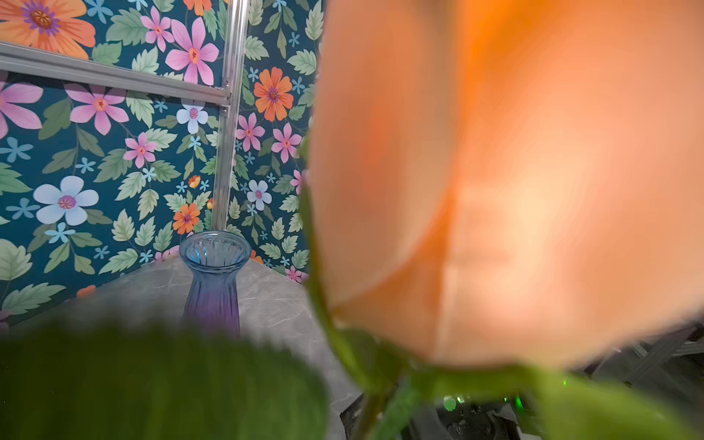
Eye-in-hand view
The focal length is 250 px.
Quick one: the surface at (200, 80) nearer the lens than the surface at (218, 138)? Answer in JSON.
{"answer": true}
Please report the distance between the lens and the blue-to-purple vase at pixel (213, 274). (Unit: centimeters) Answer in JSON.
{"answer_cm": 35.1}
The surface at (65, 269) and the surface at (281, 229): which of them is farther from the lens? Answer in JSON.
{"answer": "surface at (281, 229)"}
